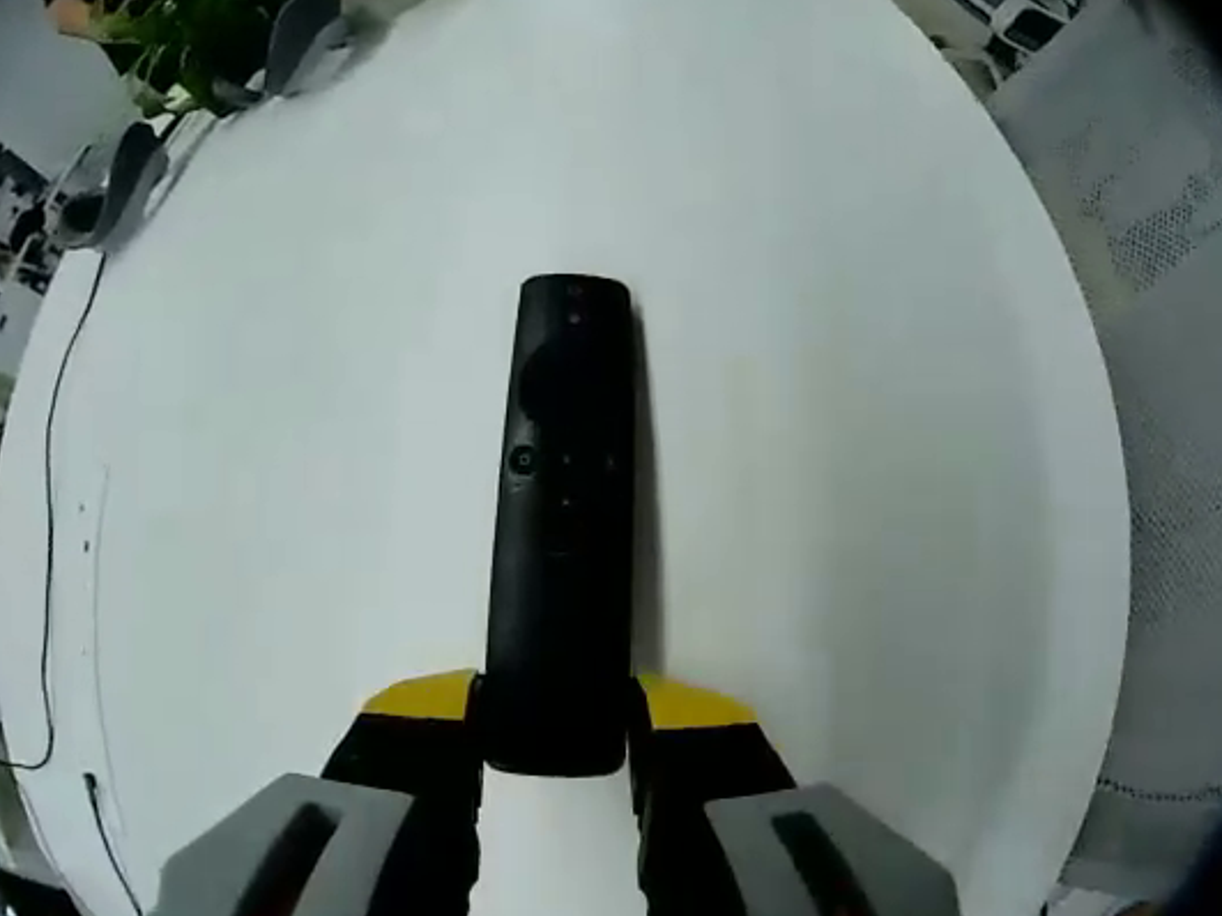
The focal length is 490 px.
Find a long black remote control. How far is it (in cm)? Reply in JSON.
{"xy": [553, 693], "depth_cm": 10.4}
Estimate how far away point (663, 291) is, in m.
0.169
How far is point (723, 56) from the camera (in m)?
0.201
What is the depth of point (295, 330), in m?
0.208
